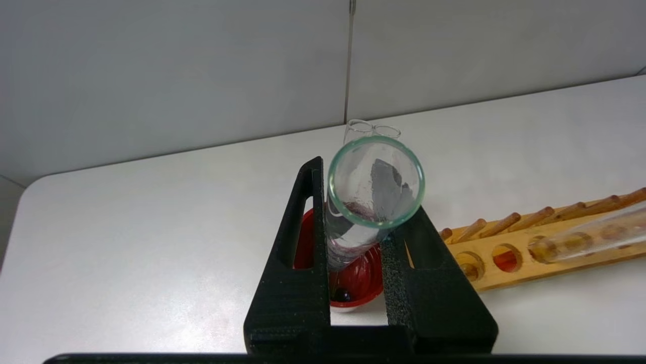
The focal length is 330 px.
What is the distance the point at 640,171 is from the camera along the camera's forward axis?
36.9 centimetres

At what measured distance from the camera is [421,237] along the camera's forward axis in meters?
0.093

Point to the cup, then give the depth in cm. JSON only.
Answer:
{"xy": [358, 282], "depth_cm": 30.3}

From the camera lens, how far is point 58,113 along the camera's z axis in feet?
1.037

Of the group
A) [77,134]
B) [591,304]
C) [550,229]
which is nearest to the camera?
[550,229]

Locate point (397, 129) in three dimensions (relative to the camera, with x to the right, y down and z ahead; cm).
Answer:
(9.7, -6.2, 40.8)

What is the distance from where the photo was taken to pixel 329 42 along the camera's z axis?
0.964 ft

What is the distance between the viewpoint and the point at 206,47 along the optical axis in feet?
0.906

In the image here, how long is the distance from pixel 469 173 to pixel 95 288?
0.429 meters

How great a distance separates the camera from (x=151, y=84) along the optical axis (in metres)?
0.303

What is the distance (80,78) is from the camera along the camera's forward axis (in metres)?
0.284

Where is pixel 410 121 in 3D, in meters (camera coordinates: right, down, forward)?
(0.114, -0.073, 0.412)

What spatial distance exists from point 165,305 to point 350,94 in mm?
295

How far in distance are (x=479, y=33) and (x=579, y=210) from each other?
0.185 metres

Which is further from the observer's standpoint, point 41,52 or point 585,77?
point 585,77

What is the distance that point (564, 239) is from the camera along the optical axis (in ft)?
0.818

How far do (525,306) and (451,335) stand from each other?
12.33 inches

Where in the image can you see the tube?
(347, 243)
